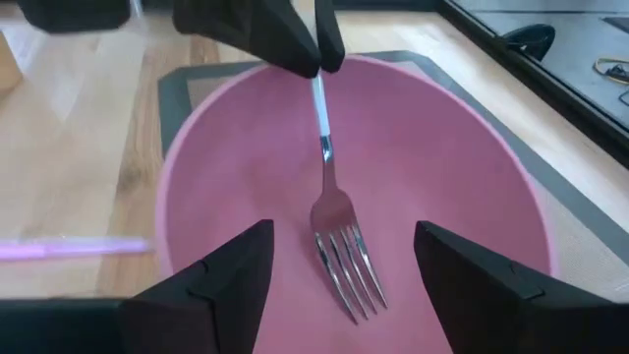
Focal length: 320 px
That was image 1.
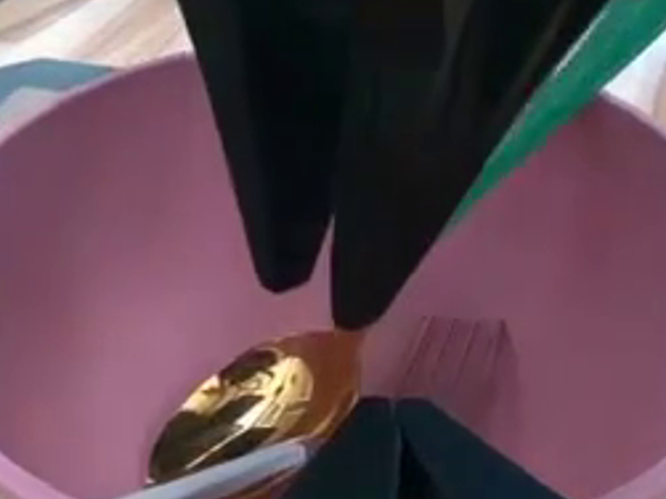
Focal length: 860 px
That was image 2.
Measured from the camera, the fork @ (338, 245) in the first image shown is 18 cm away.
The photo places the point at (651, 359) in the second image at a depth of 16 cm.
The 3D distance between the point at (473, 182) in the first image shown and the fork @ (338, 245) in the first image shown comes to 8 cm.
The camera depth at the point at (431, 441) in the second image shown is 9 cm.
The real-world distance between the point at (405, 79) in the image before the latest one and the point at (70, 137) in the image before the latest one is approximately 23 cm.
